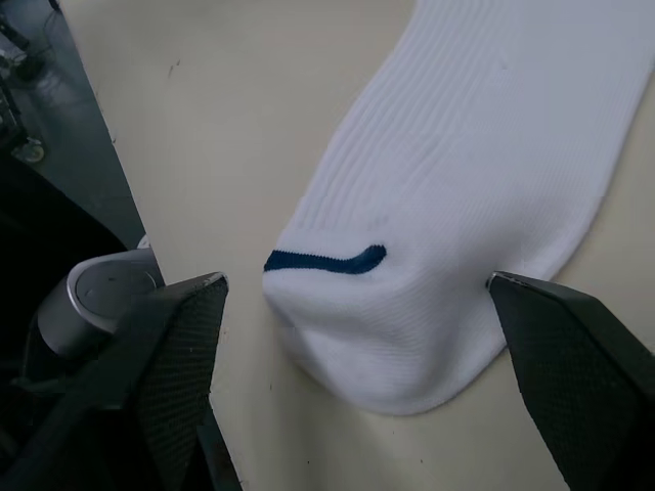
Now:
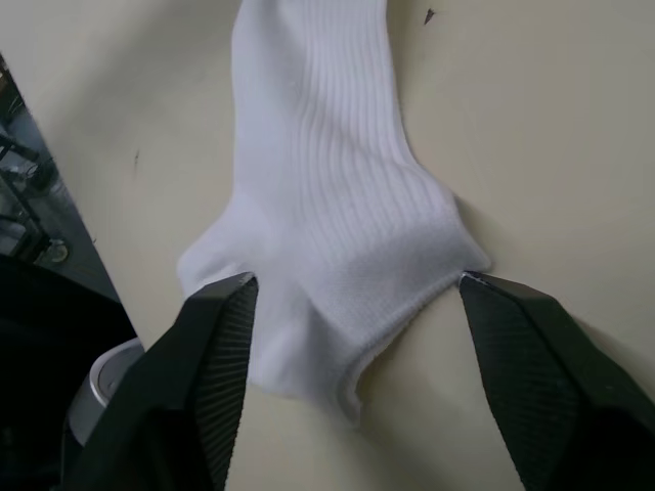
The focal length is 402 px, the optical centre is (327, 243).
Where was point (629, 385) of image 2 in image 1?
on the gripper
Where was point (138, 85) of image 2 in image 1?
out of view
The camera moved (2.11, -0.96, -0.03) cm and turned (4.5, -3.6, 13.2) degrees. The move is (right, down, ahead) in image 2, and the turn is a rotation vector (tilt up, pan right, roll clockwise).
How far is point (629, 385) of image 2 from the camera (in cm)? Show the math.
Same point in image 1: it moves with the camera, so can't triangulate
Depth by eye ≈ 6.0 cm
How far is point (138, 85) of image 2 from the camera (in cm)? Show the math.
Same point in image 1: out of view, so can't triangulate
Depth by eye ≈ 25.6 cm
